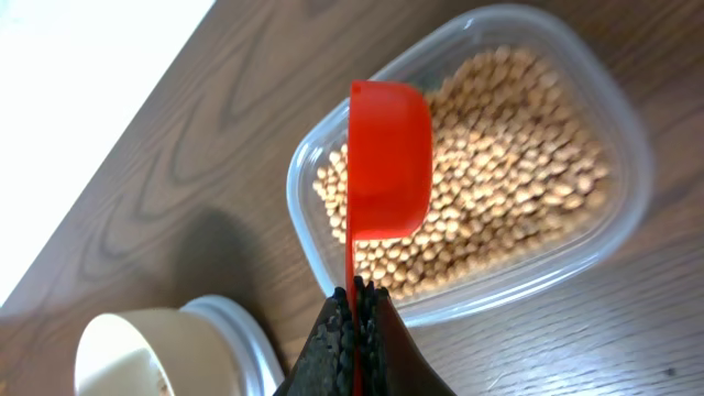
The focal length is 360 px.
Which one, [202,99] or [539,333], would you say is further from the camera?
[202,99]

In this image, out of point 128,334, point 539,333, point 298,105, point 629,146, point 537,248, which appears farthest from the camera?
point 128,334

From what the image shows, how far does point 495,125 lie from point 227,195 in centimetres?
26.1

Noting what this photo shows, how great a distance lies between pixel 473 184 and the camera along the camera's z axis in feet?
0.580

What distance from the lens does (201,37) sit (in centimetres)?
35.7

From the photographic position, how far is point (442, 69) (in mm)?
174

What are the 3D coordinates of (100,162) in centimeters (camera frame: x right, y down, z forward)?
(-33.7, -4.6, 48.1)

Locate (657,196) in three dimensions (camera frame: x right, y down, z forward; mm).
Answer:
(155, 0, 177)

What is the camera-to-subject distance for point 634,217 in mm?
128

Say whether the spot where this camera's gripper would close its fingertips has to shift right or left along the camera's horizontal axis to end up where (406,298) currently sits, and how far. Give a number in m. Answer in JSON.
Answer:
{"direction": "right", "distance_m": 0.031}

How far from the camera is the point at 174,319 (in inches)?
11.22

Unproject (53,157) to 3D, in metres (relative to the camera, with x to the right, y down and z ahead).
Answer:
(-0.360, -0.046, 0.431)

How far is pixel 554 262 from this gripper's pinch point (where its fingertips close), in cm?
9.5

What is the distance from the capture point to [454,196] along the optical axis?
18.2 centimetres

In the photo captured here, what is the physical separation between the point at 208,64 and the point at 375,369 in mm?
364

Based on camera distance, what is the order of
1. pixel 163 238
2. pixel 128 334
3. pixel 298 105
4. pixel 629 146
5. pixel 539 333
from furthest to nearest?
pixel 163 238 → pixel 128 334 → pixel 298 105 → pixel 539 333 → pixel 629 146

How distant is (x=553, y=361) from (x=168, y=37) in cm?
42.3

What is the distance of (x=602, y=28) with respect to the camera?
186mm

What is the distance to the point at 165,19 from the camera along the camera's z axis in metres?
0.336

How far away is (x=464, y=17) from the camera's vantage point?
0.504 feet

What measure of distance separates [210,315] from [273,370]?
0.244 ft

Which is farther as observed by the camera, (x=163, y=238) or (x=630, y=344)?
(x=163, y=238)

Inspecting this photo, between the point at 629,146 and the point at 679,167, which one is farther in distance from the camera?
the point at 679,167

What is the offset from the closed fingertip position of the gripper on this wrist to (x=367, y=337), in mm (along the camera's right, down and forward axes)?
(4, -6, -22)

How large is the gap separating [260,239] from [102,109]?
0.250m

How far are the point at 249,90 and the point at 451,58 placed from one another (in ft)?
0.694

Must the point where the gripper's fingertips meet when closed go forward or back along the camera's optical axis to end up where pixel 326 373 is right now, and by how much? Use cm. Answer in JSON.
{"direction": "back", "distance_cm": 3.2}
